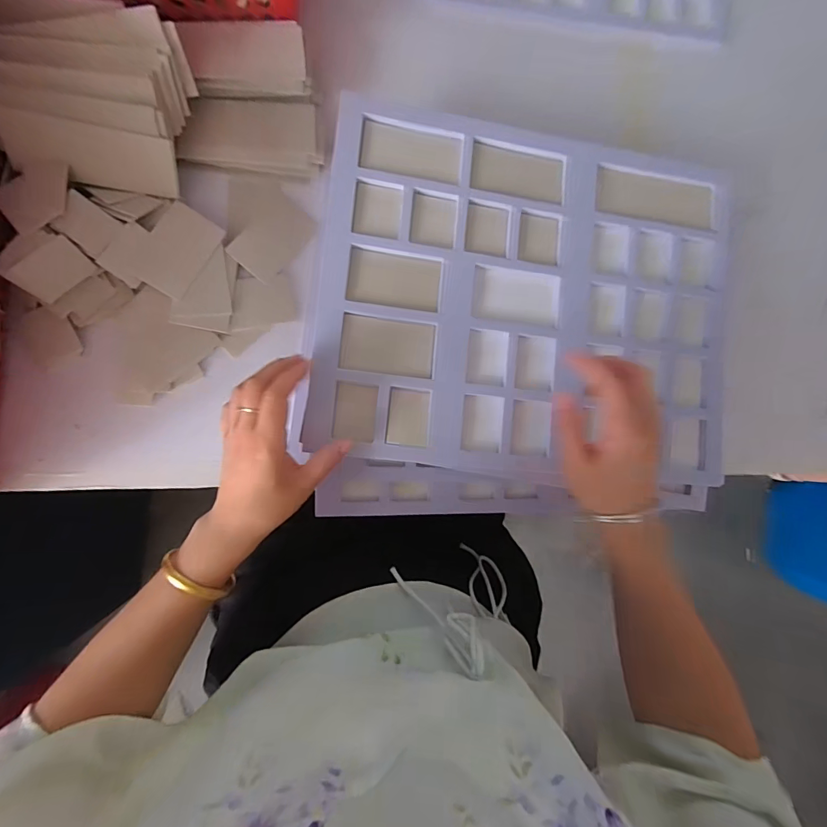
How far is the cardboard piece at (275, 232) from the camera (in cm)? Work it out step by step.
Endpoints: (231, 185), (304, 247)
Physical size ≈ 10.4 cm
Apparent size = √((304 − 231)² + (247 − 185)²) = 96 px
Focal length ≈ 420 px
Distance = focal length × physical size ÷ apparent size = 420 × 10.4 ÷ 96 = 45.5 cm
